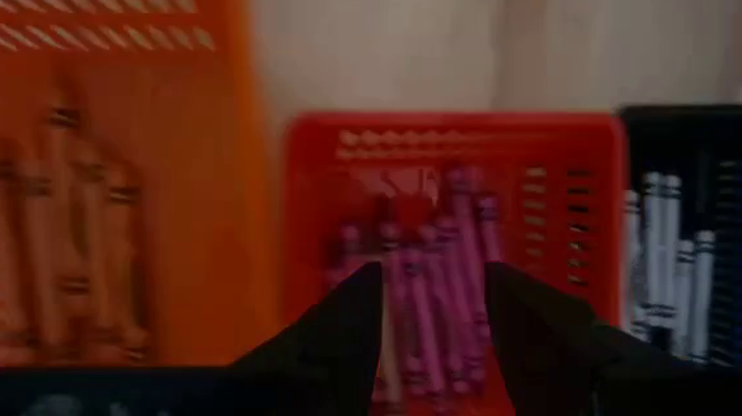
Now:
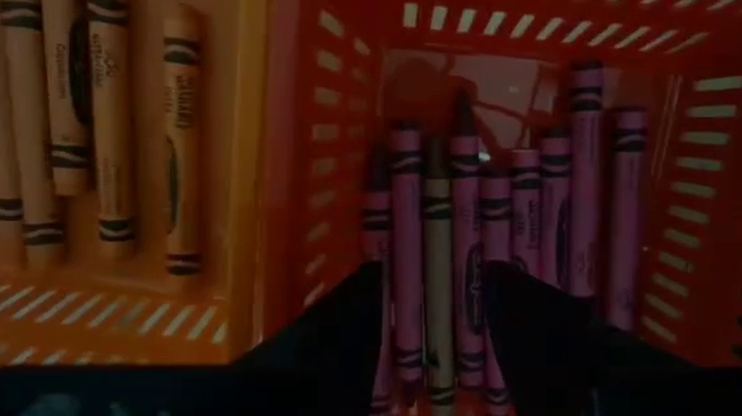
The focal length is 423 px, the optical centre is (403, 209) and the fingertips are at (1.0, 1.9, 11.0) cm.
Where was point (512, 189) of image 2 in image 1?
[423, 254]
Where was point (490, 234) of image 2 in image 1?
[414, 286]
